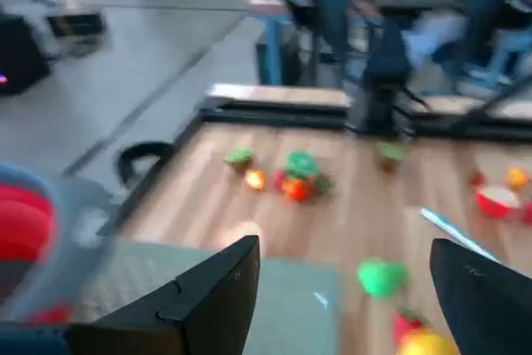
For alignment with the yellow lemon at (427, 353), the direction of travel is right.
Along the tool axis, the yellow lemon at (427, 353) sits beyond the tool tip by 16.4 centimetres.
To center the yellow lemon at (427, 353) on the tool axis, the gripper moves 9.8 centimetres to the right and 19.6 centimetres down.
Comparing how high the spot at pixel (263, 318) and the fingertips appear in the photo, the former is lower.
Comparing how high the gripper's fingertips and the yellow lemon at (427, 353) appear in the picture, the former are higher.
